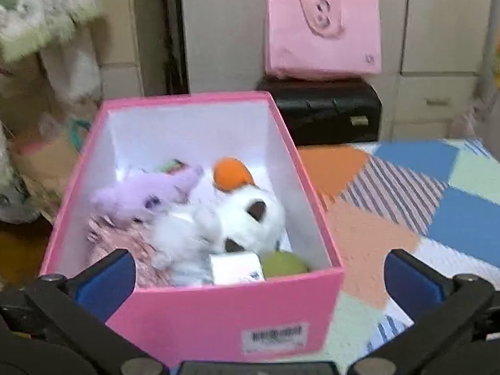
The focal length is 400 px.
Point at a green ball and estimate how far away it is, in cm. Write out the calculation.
Position in the image: (285, 262)
Edges: (261, 266), (305, 260)
Size in the image = √((305 − 261)² + (266 − 260)²) = 44 px
Physical size ≈ 3.7 cm
Depth = focal length × physical size / size in the image = 400 × 3.7 / 44 = 33.6 cm
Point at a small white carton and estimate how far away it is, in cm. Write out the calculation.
Position in the image: (235, 268)
Edges: (211, 271), (260, 264)
Size in the image = √((260 − 211)² + (271 − 264)²) = 49 px
Physical size ≈ 4.1 cm
Depth = focal length × physical size / size in the image = 400 × 4.1 / 49 = 33.5 cm
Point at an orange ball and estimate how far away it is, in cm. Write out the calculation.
Position in the image: (232, 171)
Edges: (213, 179), (247, 168)
Size in the image = √((247 − 213)² + (179 − 168)²) = 36 px
Physical size ≈ 4.3 cm
Depth = focal length × physical size / size in the image = 400 × 4.3 / 36 = 47.8 cm
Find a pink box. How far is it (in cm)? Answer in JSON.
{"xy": [230, 319], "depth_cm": 25.1}
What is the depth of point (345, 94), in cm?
105.3
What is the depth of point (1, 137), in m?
0.829
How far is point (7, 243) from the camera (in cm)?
124.1
